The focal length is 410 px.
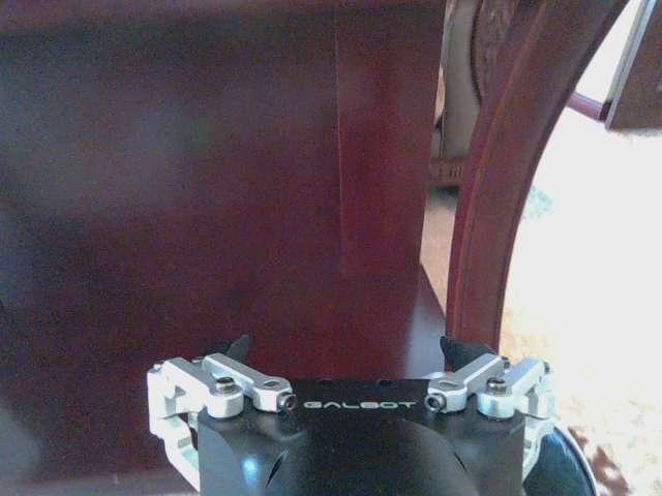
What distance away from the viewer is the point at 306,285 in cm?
79.5
